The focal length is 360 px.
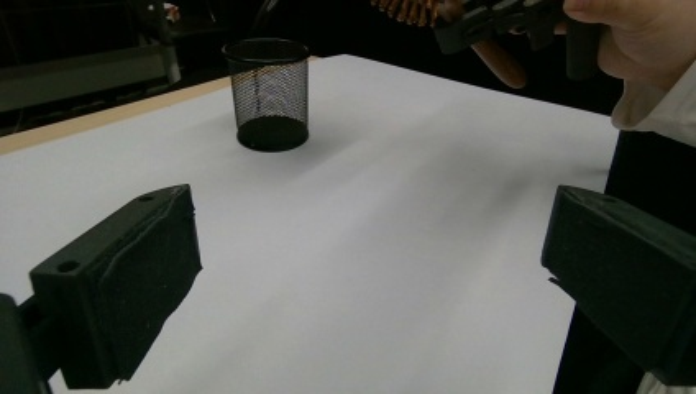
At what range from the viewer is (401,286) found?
0.814 feet

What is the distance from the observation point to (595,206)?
7.9 centimetres

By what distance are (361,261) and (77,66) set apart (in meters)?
1.832

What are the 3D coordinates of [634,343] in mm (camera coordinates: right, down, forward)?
(56, 29, 70)

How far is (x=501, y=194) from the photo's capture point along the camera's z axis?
0.348 metres

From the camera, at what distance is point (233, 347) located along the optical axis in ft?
0.670

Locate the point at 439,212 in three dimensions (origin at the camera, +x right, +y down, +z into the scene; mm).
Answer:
(81, 14, 319)

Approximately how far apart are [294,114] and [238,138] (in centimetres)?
7.3

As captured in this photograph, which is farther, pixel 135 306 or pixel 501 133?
pixel 501 133

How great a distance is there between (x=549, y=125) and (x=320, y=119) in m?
0.319

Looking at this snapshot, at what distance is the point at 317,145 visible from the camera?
409mm

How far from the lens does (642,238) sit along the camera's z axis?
6.7 centimetres

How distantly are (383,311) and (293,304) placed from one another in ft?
0.192

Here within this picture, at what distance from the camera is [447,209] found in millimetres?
325

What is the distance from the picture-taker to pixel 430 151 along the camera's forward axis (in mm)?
413

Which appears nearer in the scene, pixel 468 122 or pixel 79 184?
pixel 79 184

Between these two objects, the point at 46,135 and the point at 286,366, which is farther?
the point at 46,135

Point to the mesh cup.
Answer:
(270, 94)
